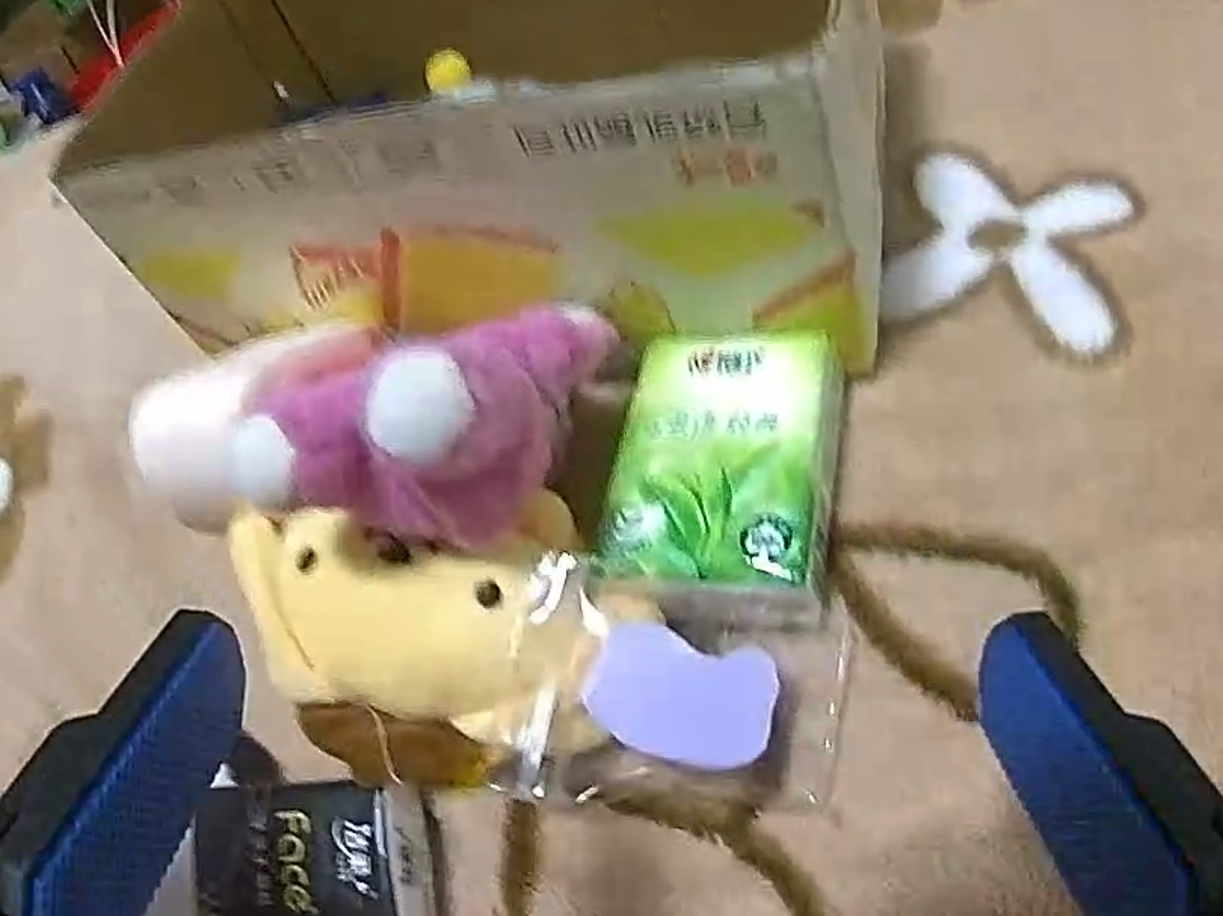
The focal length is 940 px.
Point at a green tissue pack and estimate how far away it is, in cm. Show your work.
Location: (720, 491)
Endpoints: (617, 456), (833, 481)
Span in pixels = sqrt((833 - 617)**2 + (481 - 456)**2) = 217 px
Physical span ~ 5.4 cm
Depth = focal length * physical span / span in pixels = 940 * 5.4 / 217 = 23.4 cm
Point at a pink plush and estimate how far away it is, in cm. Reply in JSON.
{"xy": [435, 442], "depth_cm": 16.9}
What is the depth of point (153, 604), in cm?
28.3
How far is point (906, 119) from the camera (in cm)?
31.3
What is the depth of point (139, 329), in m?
0.372
